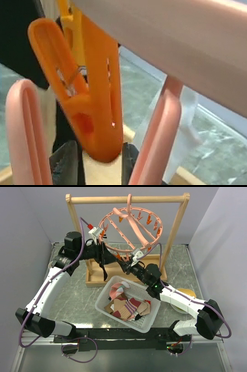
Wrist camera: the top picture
Q: camera distance: the surface at column 166, row 141 less than the surface at column 200, row 167?
(A) No
(B) Yes
A: B
Q: camera distance: the surface at column 32, row 164 less than the surface at column 71, row 93?
(A) Yes
(B) No
A: A
Q: camera distance: the surface at column 30, row 61 less than the surface at column 32, row 152?
(A) No
(B) Yes
A: A
Q: The surface at column 83, row 124: less than 0.31 meters from camera?
(A) No
(B) Yes
A: B
